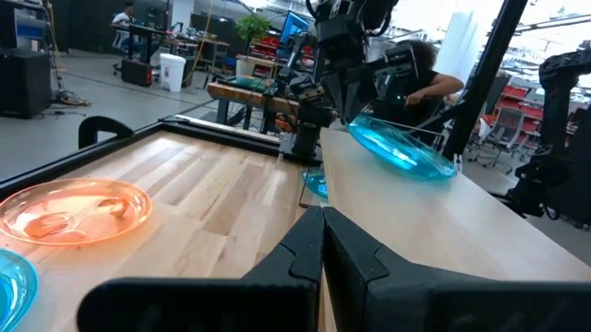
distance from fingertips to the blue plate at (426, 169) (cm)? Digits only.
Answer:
29.0
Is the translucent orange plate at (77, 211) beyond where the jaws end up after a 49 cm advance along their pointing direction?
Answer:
nope
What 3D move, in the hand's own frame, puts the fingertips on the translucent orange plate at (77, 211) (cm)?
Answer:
left: 30.1, down: 13.1 and forward: 24.9
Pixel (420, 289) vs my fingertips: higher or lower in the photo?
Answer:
lower
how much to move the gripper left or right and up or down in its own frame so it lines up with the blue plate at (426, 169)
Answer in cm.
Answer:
right: 14.4 and down: 6.8
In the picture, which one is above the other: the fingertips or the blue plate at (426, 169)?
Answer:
the blue plate at (426, 169)
